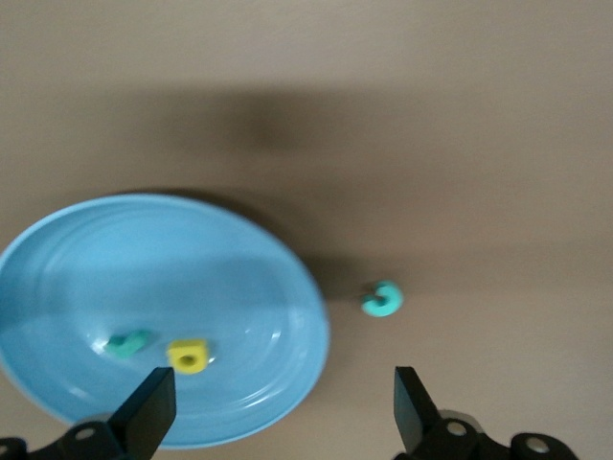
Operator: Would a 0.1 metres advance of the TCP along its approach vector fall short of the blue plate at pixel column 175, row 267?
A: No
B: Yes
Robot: A
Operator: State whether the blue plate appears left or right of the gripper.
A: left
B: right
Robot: A
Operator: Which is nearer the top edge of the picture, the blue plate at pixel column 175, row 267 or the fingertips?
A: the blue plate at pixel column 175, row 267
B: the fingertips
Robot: A
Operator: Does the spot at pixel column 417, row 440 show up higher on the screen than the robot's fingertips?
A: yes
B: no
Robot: B
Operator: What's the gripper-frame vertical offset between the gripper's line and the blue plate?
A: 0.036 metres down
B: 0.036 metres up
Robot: B
